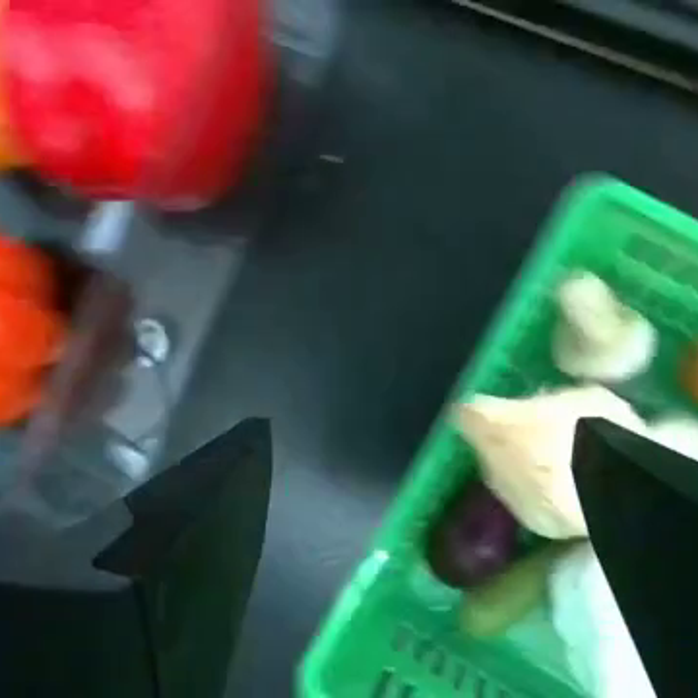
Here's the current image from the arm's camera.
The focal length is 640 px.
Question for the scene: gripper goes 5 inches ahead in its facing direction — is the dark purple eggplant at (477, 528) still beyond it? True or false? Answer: False.
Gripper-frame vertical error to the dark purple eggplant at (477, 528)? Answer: Move 2.4 inches down.
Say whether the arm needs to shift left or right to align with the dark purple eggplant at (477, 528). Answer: It's right for the dark purple eggplant at (477, 528).
